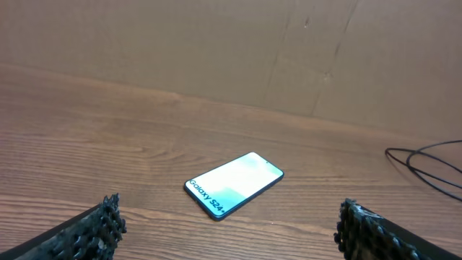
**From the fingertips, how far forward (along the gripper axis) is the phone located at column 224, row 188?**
0.19m

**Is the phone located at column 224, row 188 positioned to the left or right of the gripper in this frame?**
left

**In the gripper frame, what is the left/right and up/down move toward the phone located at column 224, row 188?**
left: 0.01m; down: 0.15m

